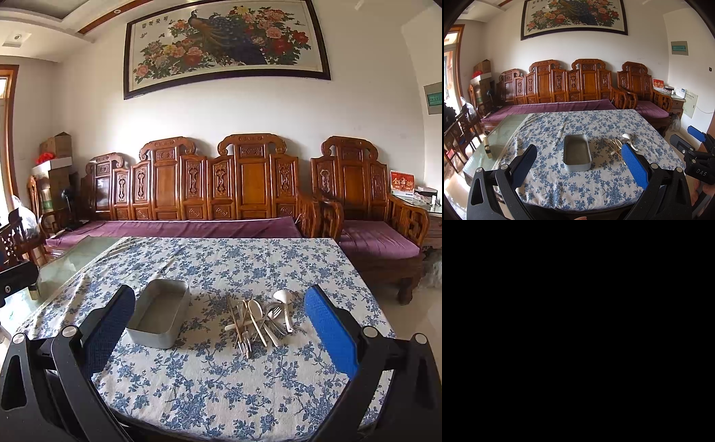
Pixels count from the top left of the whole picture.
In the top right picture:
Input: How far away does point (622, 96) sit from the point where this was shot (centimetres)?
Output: about 116.4 centimetres
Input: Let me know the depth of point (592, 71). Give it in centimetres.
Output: about 148.0 centimetres
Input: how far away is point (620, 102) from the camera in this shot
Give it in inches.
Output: about 46.9 inches
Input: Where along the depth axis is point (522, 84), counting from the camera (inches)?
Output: about 59.7 inches
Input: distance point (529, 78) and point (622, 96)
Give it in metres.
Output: about 1.437 metres
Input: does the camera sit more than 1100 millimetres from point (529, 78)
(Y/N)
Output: Y
